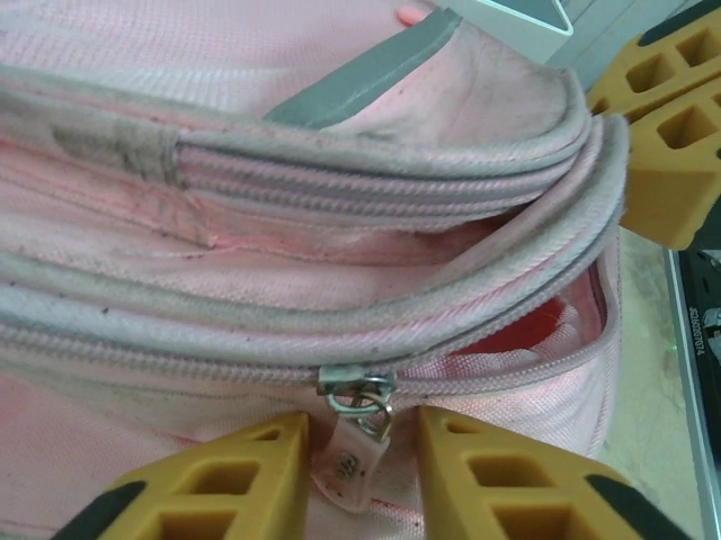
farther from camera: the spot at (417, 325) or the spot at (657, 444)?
the spot at (657, 444)
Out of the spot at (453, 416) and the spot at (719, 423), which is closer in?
the spot at (453, 416)
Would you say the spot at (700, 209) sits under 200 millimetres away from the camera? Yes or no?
yes
